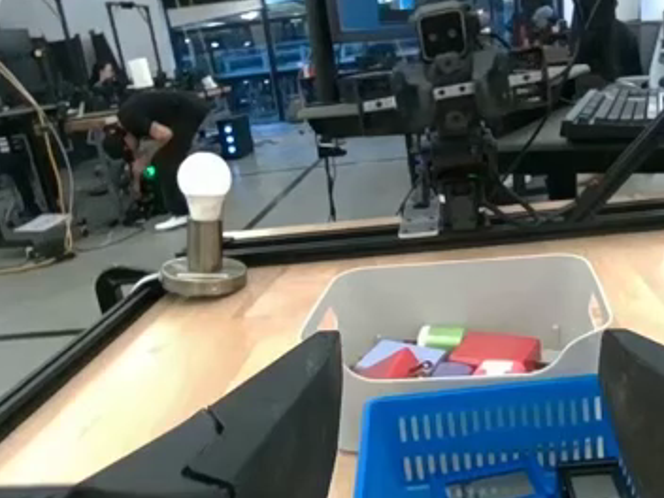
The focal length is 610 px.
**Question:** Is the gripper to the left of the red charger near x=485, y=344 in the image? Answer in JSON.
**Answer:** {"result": true}

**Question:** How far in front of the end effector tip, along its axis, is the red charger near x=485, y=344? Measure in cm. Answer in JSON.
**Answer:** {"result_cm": 30.5}

